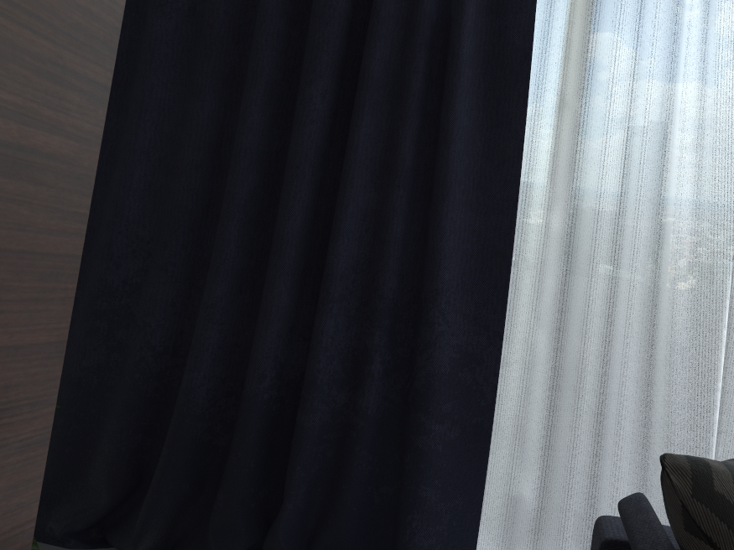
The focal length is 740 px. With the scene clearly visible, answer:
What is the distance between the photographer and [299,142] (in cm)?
221

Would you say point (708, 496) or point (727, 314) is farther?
point (727, 314)

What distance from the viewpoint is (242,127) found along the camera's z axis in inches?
89.1

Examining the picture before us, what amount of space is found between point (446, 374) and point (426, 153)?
66cm

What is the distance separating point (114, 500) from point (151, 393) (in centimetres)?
34

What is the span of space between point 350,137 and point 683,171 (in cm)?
97

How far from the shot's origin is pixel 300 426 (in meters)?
2.19

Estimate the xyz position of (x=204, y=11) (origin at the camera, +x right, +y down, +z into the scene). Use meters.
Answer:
(-0.53, -0.86, 2.35)

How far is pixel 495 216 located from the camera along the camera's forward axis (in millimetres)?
2143

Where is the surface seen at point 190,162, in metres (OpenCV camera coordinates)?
(-0.56, -0.36, 2.32)

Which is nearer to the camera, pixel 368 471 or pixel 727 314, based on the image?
pixel 727 314

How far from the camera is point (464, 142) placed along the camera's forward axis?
2151 millimetres

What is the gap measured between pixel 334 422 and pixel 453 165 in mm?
835

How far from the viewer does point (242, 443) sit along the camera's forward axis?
7.31 ft

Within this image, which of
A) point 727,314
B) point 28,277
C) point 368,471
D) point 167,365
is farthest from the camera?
point 167,365

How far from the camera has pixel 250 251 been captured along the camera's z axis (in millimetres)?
2329

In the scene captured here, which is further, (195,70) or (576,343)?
(195,70)

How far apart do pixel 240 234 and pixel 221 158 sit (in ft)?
0.90

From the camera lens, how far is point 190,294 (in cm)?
237

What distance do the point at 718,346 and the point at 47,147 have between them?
70.5 inches

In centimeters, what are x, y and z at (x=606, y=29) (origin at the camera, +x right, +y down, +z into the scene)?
(71, -73, 214)

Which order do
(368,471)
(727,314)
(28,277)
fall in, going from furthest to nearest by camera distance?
(368,471), (727,314), (28,277)

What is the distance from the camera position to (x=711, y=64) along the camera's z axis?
81.7 inches
